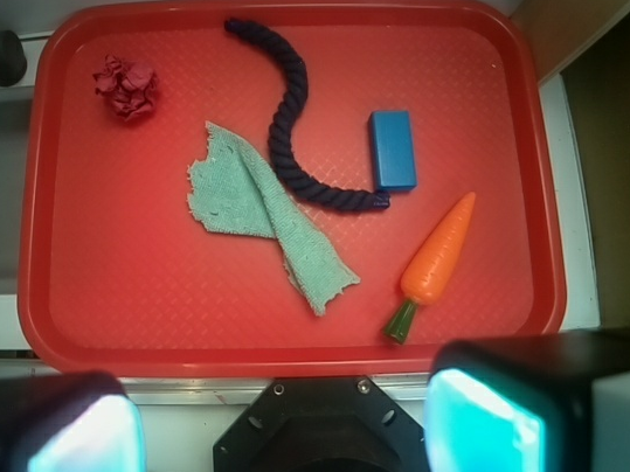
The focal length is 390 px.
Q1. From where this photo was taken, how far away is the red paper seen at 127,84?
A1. I'd say 29.6 cm.

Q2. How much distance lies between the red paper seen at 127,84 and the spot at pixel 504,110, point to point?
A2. About 31.9 cm apart.

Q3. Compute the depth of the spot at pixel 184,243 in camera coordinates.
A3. The depth is 30.3 cm.

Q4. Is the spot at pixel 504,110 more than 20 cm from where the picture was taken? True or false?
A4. true

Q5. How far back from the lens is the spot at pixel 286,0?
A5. Close to 32.8 cm.

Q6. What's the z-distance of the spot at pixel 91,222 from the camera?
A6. 30.1 cm or so.

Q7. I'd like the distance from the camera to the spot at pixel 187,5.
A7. 32.1 cm.

